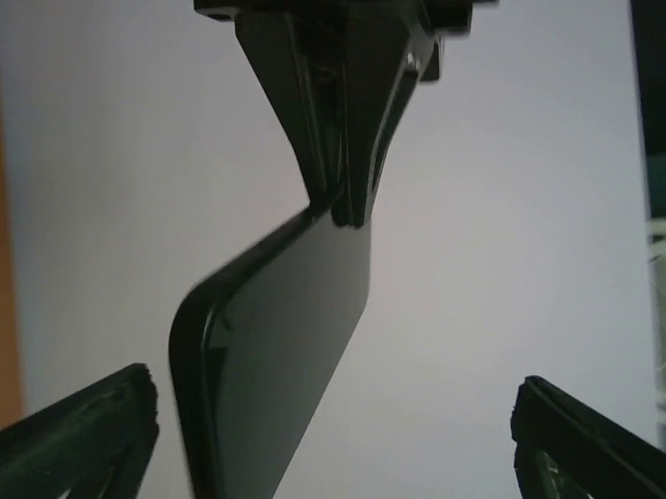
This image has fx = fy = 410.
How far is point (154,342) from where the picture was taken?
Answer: Approx. 543 millimetres.
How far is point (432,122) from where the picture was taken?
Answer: Approx. 574 millimetres.
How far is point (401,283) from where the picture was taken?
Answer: Approx. 581 millimetres.
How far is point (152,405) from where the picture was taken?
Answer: Approx. 101 millimetres.
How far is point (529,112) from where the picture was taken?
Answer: Approx. 596 millimetres.
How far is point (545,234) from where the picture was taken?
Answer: Approx. 611 millimetres.
